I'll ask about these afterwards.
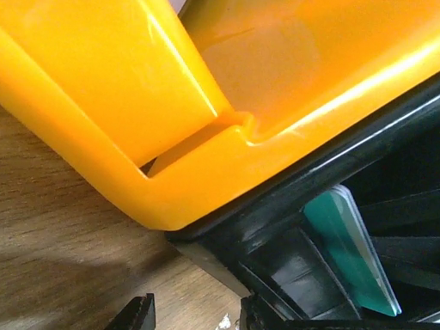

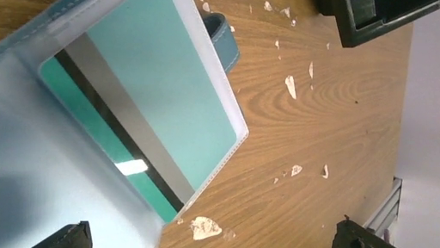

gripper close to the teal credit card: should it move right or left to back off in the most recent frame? Right.
